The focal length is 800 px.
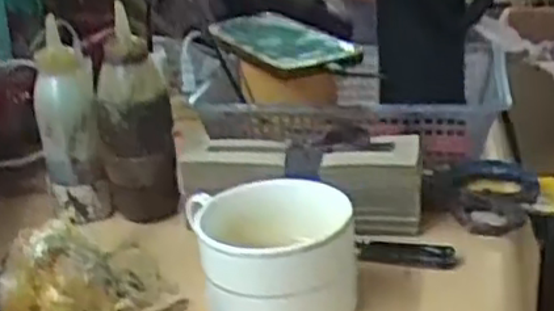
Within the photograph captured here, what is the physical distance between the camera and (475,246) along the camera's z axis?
1.659 ft

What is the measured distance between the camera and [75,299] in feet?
1.292

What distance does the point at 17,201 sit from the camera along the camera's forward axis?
24.69 inches

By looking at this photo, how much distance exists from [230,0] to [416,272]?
1049 mm

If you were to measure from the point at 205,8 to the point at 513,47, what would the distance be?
23.01 inches

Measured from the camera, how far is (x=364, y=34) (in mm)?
1737

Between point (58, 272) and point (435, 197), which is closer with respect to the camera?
point (58, 272)

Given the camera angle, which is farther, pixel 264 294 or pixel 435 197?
pixel 435 197

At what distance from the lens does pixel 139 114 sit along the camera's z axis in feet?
1.749

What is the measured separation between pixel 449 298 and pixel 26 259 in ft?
0.784

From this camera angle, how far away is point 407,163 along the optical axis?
0.512 m

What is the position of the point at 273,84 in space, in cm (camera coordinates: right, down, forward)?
(-0.3, -5.6, 63.7)

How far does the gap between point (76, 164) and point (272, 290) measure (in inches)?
8.49

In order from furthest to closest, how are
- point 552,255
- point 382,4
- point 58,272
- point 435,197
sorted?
1. point 552,255
2. point 382,4
3. point 435,197
4. point 58,272

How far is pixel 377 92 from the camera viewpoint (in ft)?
1.908

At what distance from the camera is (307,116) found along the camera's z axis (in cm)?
60.7

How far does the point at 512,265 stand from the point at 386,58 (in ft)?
1.212

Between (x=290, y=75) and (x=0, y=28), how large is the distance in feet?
1.028

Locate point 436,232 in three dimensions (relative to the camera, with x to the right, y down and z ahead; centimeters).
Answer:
(10.4, 5.0, 52.3)

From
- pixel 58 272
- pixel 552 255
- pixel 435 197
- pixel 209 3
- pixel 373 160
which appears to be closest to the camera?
pixel 58 272

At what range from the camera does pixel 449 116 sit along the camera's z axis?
58.4cm

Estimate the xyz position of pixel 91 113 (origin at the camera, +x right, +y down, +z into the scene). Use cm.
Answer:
(-12.5, -2.8, 54.1)

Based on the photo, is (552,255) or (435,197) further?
(552,255)
